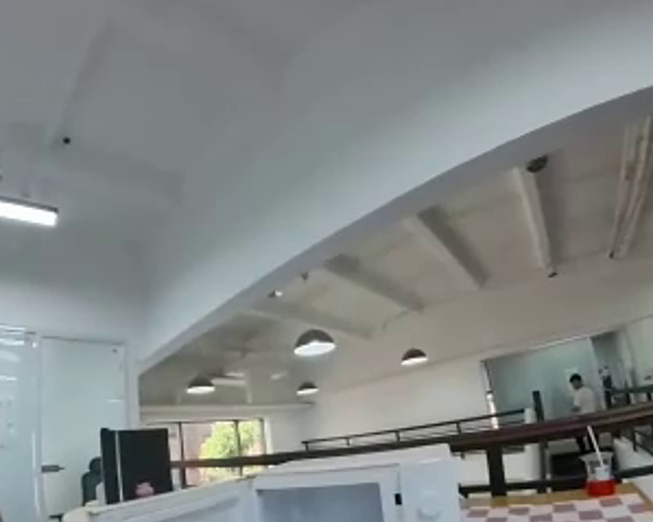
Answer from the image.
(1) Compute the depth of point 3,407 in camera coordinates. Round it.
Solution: 7 ft
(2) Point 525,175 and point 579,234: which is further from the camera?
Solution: Point 579,234
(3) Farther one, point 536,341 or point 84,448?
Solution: Point 536,341
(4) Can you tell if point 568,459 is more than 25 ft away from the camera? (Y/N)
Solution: N
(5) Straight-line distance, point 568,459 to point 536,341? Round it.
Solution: 6 ft
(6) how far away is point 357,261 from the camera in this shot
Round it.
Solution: 17 ft
